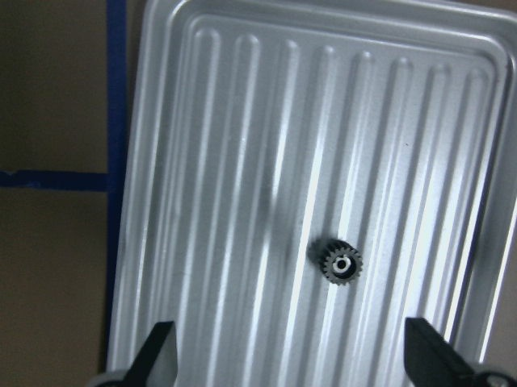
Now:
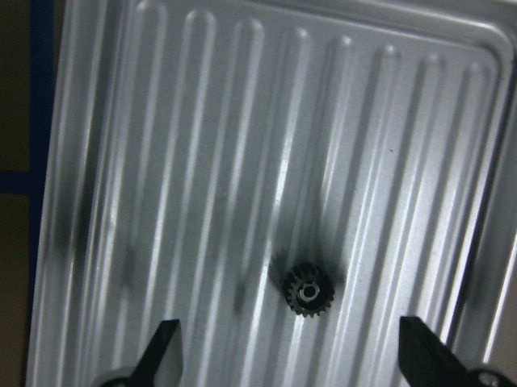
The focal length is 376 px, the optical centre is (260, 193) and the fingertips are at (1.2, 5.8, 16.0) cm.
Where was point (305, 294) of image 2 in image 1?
[338, 266]
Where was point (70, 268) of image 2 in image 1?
[143, 252]
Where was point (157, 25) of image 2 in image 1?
[212, 48]
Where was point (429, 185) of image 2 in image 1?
[439, 173]
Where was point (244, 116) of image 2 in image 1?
[284, 121]
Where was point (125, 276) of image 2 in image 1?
[187, 257]
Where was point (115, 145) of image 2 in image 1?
[178, 148]
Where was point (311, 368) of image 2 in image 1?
[343, 330]
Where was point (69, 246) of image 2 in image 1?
[142, 233]
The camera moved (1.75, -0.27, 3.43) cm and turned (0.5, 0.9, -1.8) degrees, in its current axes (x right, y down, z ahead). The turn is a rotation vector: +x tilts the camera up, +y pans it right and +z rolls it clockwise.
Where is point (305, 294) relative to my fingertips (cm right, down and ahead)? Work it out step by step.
Match in image 1: (338, 266)
Lens distortion: small
Corrected for the turn = (338, 266) rotated by (-0.5, -0.9, 1.8) degrees = (330, 272)
Parallax in x = 330 - 305 = 25 px
Pixels from centre = 330 - 260 = 70 px
Depth = (focal length * move right - pixels from centre * move ahead) / parallax = (376 * 1.75 - 70 * 3.43) / 25 = (658 - 240.1) / 25 = 417.9 / 25 = 16.7 cm
Right of the camera = (x - centre x) * depth / focal length = (305 - 260) * 16.7 / 376 = 2.0 cm
Down from the camera = (y - centre y) * depth / focal length = (294 - 193) * 16.7 / 376 = 4.5 cm
Offset = (right, down, depth) - fingertips = (2.0, 4.5, 16.7) - (1.2, 5.8, 16.0) = (0.8, -1.3, 0.7) cm
Between the fingers? maybe
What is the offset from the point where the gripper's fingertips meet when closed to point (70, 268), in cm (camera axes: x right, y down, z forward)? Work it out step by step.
Match in image 1: (143, 252)
Lens distortion: small
Corrected for the turn = (143, 252) rotated by (-0.5, -0.9, 1.8) degrees = (134, 252)
Parallax in x = 134 - 70 = 64 px
Pixels from centre = 134 - 260 = -126 px
Depth = (focal length * move right - pixels from centre * move ahead) / parallax = (376 * 1.75 - (-126) * 3.43) / 64 = (658 - (-432.18)) / 64 = 1090.18 / 64 = 17.0 cm
Right of the camera = (x - centre x) * depth / focal length = (70 - 260) * 17.0 / 376 = -8.6 cm
Down from the camera = (y - centre y) * depth / focal length = (268 - 193) * 17.0 / 376 = 3.4 cm
Offset = (right, down, depth) - fingertips = (-8.6, 3.4, 17.0) - (1.2, 5.8, 16.0) = (-9.8, -2.4, 1.0) cm
Between the fingers? no
